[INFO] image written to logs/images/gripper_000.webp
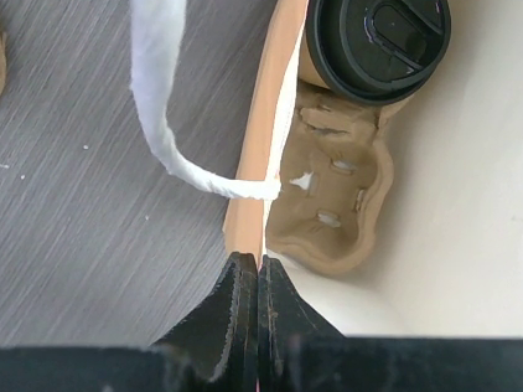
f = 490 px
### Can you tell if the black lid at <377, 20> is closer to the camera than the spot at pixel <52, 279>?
yes

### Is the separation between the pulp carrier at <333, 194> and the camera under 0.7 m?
yes

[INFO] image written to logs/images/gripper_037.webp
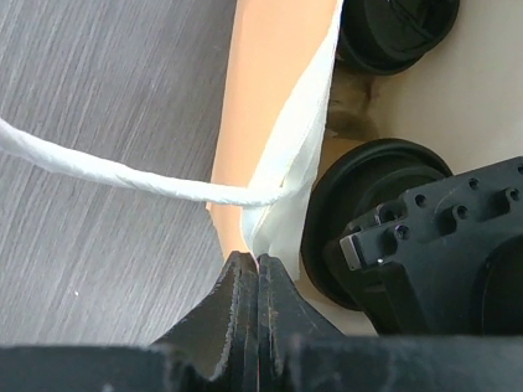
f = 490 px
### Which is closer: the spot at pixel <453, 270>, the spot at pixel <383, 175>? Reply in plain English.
Comparing the spot at pixel <453, 270> and the spot at pixel <383, 175>, the smaller distance from the camera belongs to the spot at pixel <453, 270>.

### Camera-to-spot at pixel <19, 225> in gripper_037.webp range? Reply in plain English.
By my estimate, the spot at pixel <19, 225> in gripper_037.webp is 0.35 m from the camera.

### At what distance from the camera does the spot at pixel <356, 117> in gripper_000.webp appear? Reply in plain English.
The scene depth at the spot at pixel <356, 117> in gripper_000.webp is 0.35 m.

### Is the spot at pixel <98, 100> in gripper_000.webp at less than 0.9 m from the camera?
yes

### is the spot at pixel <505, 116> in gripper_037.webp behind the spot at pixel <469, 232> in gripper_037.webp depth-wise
yes

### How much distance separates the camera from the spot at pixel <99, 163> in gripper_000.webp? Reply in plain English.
The spot at pixel <99, 163> in gripper_000.webp is at a depth of 0.39 m.

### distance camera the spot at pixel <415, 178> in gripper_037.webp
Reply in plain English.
In camera coordinates, the spot at pixel <415, 178> in gripper_037.webp has a depth of 0.22 m.

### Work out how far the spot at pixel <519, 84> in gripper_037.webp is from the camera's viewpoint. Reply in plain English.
Seen from the camera, the spot at pixel <519, 84> in gripper_037.webp lies at a depth of 0.22 m.

